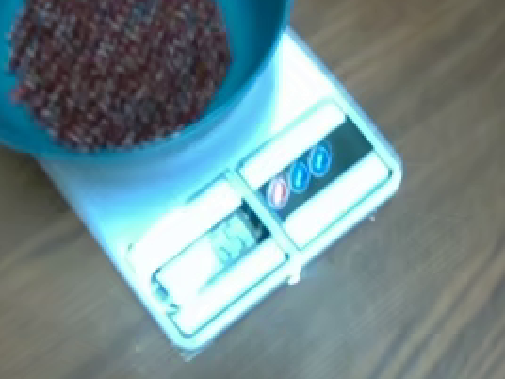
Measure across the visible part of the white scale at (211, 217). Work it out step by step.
Physical size ≈ 15.5 cm
Edge pixels: (112, 261), (348, 95)
Size in the image = √((348 − 112)² + (261 − 95)²) = 289 px
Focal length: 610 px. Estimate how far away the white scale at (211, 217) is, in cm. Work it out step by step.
Distance = focal length × physical size / size in the image = 610 × 15.5 / 289 = 32.7 cm
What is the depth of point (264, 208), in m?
0.324
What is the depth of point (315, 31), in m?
0.372
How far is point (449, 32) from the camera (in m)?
0.372
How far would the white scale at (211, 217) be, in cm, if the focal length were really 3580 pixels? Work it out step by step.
Distance = focal length × physical size / size in the image = 3580 × 15.5 / 289 = 192.0 cm
